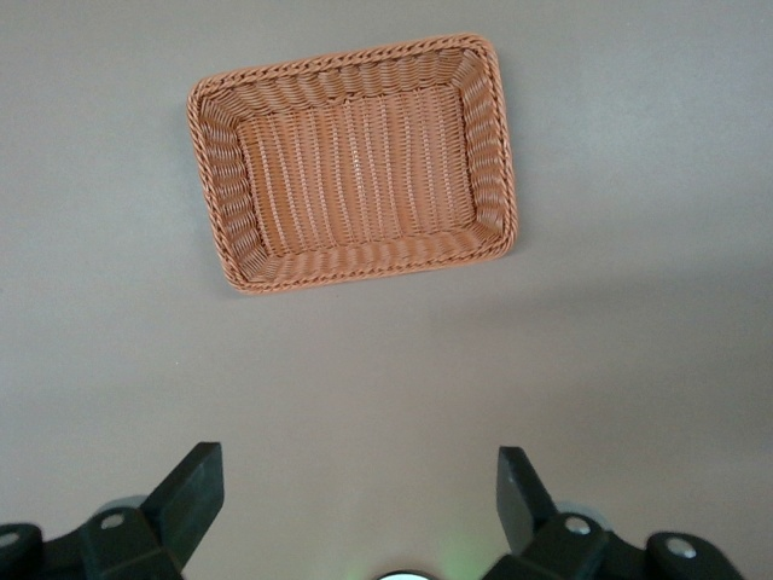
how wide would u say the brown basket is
Width-wise, the brown basket comes in at 24.4 centimetres.
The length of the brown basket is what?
The longest measurement of the brown basket is around 34.5 centimetres.
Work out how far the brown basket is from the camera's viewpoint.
The image puts the brown basket at a depth of 57.8 centimetres.
